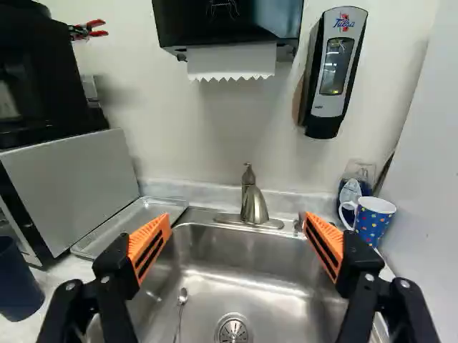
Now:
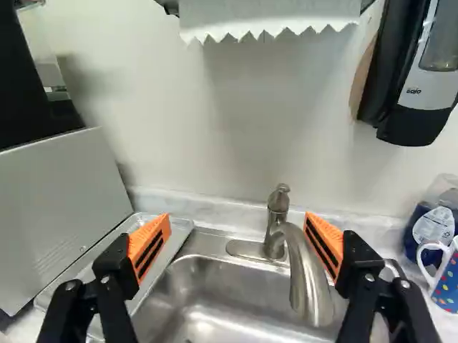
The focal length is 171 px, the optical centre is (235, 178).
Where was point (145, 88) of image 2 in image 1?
[157, 101]
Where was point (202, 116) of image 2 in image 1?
[197, 121]
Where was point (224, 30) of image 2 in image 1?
[211, 75]
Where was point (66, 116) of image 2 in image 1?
[100, 120]
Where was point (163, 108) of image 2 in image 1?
[169, 115]
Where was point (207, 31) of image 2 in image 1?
[203, 75]
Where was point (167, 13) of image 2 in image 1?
[178, 60]
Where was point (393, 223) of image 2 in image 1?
[329, 196]
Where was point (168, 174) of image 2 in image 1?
[170, 165]
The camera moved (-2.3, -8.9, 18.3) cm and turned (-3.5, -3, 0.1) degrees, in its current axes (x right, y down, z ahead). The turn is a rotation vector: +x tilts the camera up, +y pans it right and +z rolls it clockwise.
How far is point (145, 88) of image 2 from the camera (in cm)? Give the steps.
Same point in image 1: (157, 101)
Lens distortion: small
With the camera's turn undone = (157, 101) rotated by (3.5, 3, -0.1) degrees = (165, 90)
Shift in x = 165 − 145 = 20 px
Pixels from centre = 165 − 235 = -70 px
Depth = (focal length × move right − pixels from centre × move ahead) / shift = (171 × (-2.3) − (-70) × 18.3) / 20 = (-393.3 − (-1281)) / 20 = 887.7 / 20 = 44.4 cm
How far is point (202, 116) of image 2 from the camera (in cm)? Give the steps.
Same point in image 1: (197, 121)
Lens distortion: small
With the camera's turn undone = (197, 121) rotated by (3.5, 3, -0.1) degrees = (205, 110)
Shift in y = 110 − 116 = -6 px, too small to triangulate
Depth by eye ≈ 44.6 cm
